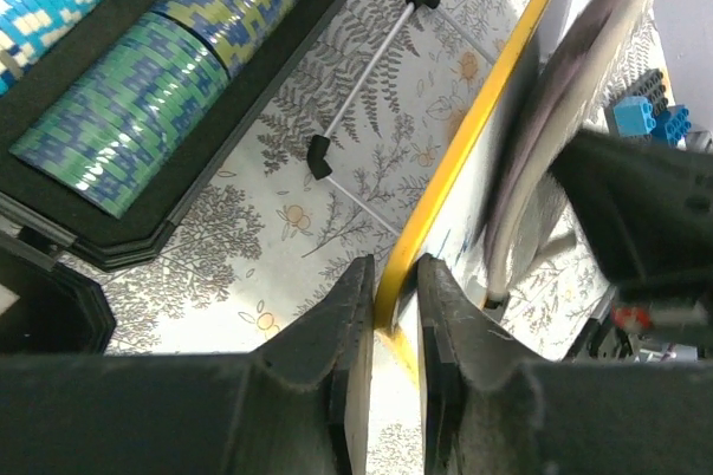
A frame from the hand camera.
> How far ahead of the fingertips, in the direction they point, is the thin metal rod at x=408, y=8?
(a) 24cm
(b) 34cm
a
